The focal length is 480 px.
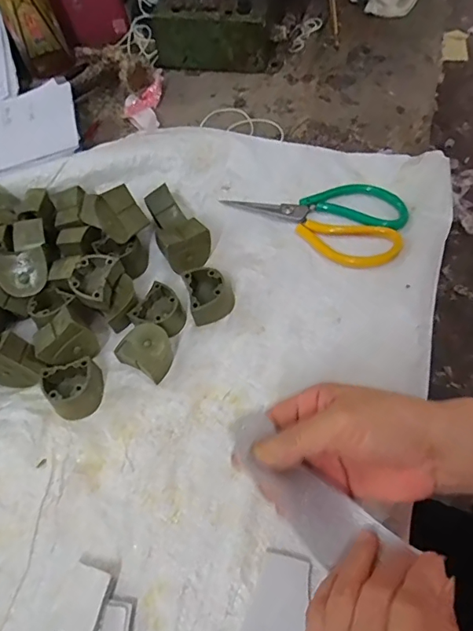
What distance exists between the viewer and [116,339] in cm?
46.1

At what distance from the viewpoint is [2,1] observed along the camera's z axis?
60.4 cm

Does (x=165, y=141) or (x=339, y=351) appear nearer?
(x=339, y=351)

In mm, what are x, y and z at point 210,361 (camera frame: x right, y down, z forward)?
(-24, 42, 438)

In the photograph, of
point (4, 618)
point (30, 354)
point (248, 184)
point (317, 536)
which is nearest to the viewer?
point (317, 536)

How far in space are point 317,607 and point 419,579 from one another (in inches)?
2.32

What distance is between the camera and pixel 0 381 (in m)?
0.43

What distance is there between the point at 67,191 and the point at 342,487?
0.41m

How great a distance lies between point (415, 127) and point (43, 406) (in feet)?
1.67

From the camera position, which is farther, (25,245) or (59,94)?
(59,94)

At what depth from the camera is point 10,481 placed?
0.39 metres

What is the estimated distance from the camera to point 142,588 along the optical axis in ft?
1.15

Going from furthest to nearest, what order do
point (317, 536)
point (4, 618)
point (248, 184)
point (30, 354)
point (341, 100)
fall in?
point (341, 100)
point (248, 184)
point (30, 354)
point (4, 618)
point (317, 536)

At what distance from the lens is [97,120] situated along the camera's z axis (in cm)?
63.4

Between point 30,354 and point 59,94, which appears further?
point 59,94

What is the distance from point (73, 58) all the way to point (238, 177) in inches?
13.73

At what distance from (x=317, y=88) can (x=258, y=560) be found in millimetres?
552

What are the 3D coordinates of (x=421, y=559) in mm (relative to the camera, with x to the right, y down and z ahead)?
(96, 126, 243)

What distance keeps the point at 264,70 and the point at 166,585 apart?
60.5 centimetres

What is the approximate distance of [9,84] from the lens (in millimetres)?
637

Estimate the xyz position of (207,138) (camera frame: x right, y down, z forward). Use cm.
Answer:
(-3.3, -19.6, 53.4)

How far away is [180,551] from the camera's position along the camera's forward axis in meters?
0.36

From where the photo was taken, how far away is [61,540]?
37.0 cm
